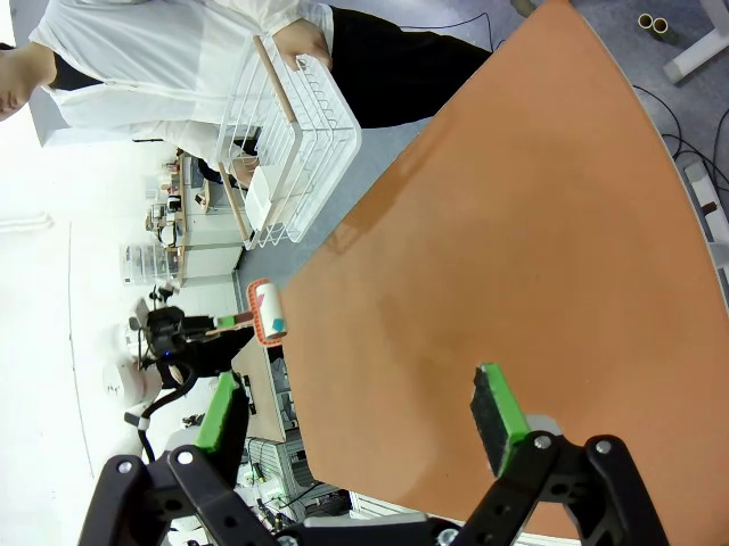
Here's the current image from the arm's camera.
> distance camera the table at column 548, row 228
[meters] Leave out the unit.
0.422
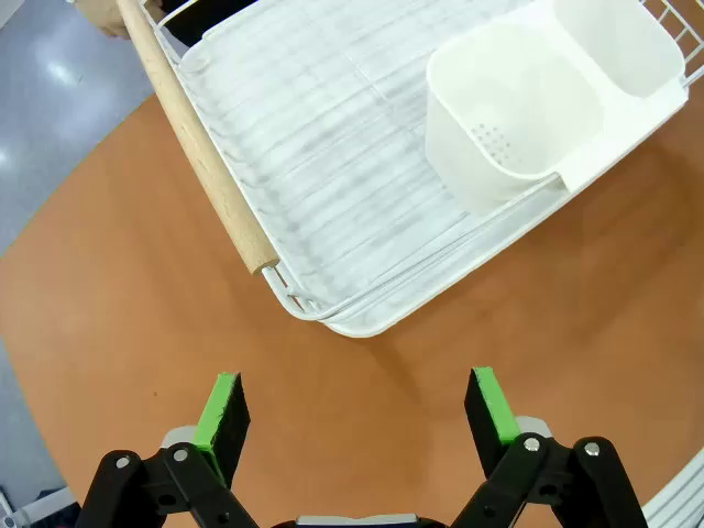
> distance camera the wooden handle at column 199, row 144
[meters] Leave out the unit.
0.170
